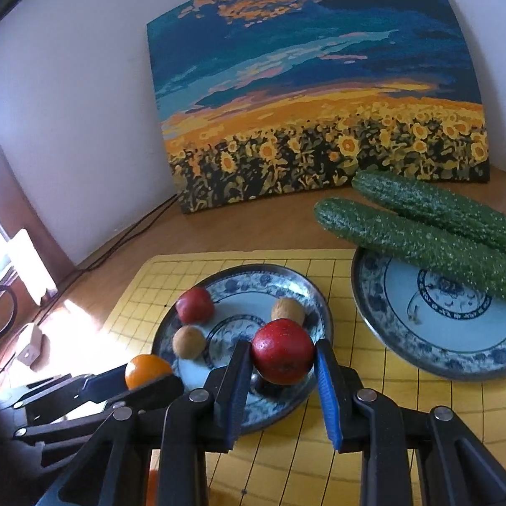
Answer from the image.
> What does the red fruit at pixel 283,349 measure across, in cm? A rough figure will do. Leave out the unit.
3
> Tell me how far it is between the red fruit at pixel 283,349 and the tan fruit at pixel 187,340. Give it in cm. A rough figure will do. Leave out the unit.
10
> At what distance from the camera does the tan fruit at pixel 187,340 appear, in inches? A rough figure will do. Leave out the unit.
7
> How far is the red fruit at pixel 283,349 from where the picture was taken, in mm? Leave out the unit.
108
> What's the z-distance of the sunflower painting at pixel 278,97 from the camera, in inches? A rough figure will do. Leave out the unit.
11
